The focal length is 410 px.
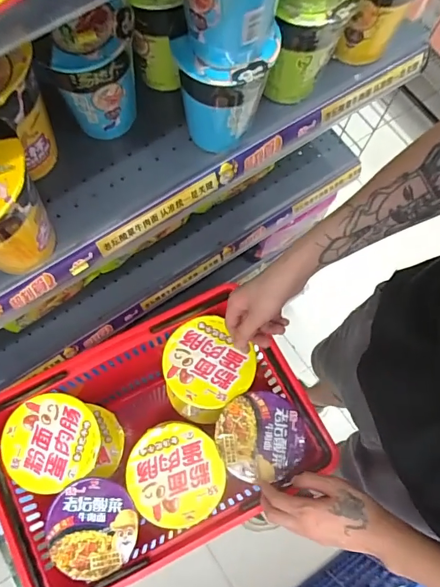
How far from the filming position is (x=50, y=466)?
56.9 cm

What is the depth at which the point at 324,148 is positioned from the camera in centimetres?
81.8

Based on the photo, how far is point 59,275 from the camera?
0.48 meters

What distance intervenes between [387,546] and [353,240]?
12.93 inches

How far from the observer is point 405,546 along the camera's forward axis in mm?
404

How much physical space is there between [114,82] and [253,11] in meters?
0.16

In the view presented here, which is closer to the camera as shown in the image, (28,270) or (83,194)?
(28,270)

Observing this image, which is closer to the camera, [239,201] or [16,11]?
[16,11]

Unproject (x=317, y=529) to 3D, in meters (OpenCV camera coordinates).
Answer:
(0.114, 0.278, 0.458)

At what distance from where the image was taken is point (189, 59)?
1.387ft

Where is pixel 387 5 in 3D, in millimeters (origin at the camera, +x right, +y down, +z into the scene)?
(178, -305, 502)

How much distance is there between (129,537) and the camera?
1.756 feet

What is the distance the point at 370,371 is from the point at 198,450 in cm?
27.7

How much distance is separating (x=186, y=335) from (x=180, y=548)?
12.20 inches

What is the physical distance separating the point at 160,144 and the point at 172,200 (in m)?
0.08

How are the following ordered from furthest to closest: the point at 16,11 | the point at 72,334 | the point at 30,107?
the point at 72,334
the point at 30,107
the point at 16,11

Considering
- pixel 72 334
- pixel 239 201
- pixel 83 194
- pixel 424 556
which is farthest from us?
pixel 239 201

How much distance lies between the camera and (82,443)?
0.59 metres

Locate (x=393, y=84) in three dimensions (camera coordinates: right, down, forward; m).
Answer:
(0.228, -0.273, 0.609)

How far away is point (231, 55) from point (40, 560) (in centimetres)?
65.7

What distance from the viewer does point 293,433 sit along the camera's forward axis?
1.972 ft

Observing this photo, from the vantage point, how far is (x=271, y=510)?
0.49 m

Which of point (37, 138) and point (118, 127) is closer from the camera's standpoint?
point (37, 138)
